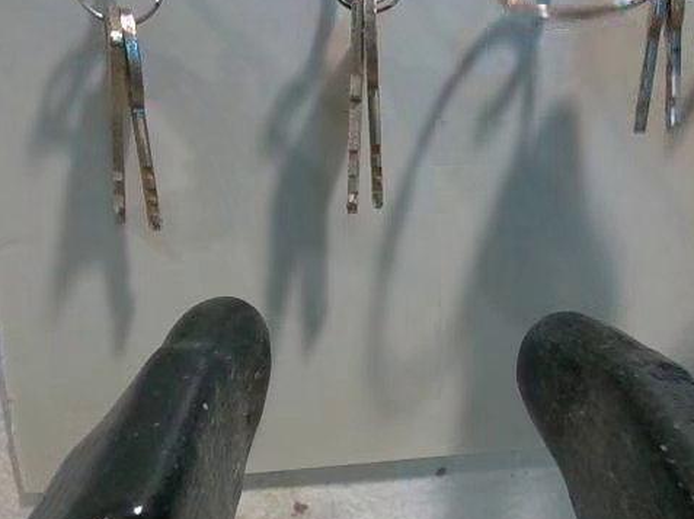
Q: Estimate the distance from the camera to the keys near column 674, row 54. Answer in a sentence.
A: Seen from the camera, the keys near column 674, row 54 lie at a depth of 0.182 meters.
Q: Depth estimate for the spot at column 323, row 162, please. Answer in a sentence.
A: The spot at column 323, row 162 appears at a camera distance of 0.177 meters.
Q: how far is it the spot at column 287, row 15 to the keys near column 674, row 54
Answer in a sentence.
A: A string stretched from the spot at column 287, row 15 to the keys near column 674, row 54 would measure 0.117 meters.
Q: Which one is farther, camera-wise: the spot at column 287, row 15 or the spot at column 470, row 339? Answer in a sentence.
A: Between the spot at column 470, row 339 and the spot at column 287, row 15, the one that lies farther from the camera is the spot at column 470, row 339.
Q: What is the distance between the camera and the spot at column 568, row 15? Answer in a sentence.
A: Seen from the camera, the spot at column 568, row 15 lies at a depth of 0.175 meters.
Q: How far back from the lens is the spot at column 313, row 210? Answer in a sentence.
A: Looking through the camera, the spot at column 313, row 210 is about 0.180 meters away.
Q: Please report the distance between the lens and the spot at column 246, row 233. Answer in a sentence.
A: Relative to the camera, the spot at column 246, row 233 sits at a depth of 0.180 meters.
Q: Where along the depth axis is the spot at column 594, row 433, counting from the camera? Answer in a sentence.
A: From the lens, the spot at column 594, row 433 is about 0.079 meters away.
